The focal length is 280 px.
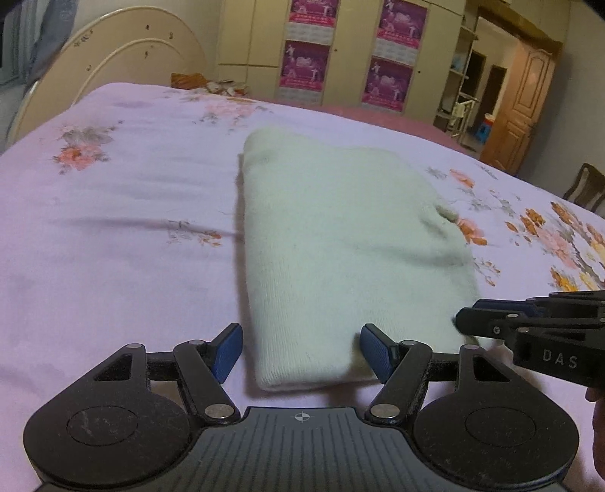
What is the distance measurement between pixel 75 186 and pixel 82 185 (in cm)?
1.1

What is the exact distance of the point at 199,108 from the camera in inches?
15.54

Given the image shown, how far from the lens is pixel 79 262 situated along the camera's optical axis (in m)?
0.171

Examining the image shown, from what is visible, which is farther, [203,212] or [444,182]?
[444,182]

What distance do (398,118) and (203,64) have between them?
154.5 centimetres

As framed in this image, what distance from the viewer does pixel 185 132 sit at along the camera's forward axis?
0.344 m

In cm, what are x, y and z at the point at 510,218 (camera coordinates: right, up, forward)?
(30.6, 6.8, 33.7)

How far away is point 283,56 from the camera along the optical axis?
1.939 m

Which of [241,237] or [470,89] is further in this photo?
[470,89]

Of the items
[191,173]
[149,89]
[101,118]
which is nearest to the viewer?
[191,173]

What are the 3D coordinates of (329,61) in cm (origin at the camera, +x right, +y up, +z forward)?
(21.9, 172.6, 197.2)

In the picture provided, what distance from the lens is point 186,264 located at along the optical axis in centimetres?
19.2

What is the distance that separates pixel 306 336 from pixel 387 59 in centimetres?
262.5

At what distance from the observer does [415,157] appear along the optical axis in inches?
16.25

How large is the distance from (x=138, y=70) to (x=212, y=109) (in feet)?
3.675

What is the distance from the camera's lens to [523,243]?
0.292m

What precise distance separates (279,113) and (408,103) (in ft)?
7.762

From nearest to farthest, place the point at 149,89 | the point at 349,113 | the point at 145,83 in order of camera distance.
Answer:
the point at 149,89 < the point at 145,83 < the point at 349,113

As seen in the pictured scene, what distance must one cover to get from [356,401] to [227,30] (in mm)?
2696

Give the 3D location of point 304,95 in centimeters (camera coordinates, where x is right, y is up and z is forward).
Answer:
(0.3, 148.8, 220.3)

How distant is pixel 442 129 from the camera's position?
261.9cm

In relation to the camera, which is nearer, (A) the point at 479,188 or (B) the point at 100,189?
(B) the point at 100,189

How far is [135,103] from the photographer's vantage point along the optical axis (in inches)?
14.67
